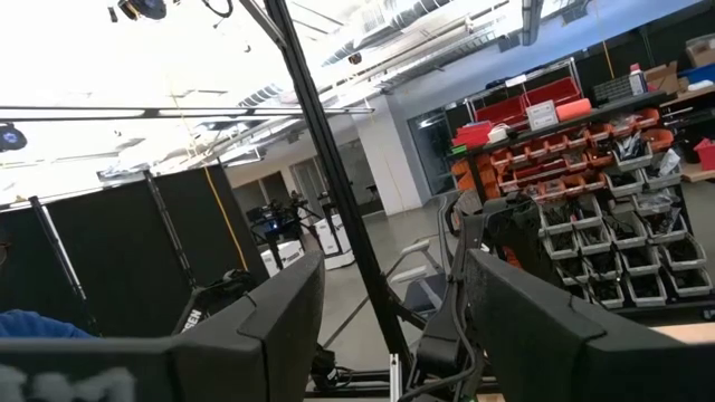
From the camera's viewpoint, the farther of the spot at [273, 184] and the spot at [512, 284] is the spot at [273, 184].
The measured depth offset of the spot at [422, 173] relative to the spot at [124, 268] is 3.62 meters.
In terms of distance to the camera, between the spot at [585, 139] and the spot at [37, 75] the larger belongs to the spot at [37, 75].
